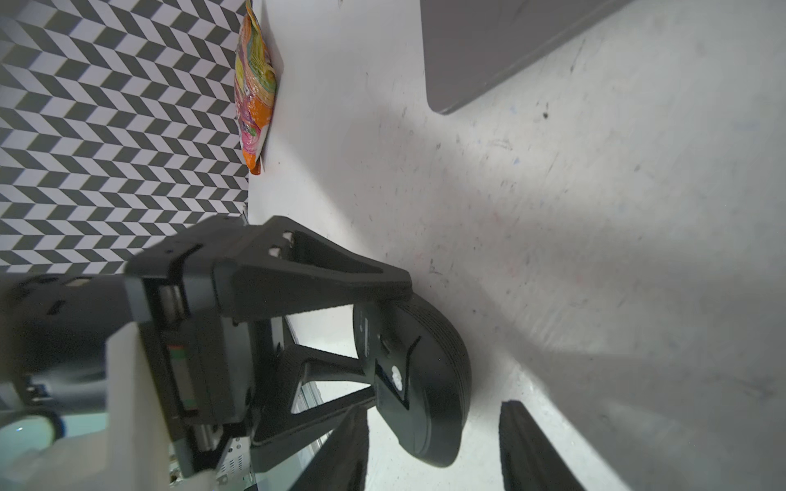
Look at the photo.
1. which object is closer to the fingertips, the colourful snack bag at column 254, row 93 or the black mouse at column 429, row 373? just the name please.
black mouse
2. I need the colourful snack bag at column 254, row 93 at the grey laptop at column 489, row 50. Do I move it left or right in the picture?
right
3. with the black mouse at column 429, row 373 as reference, is the grey laptop at column 489, row 50 up or down in the image
up
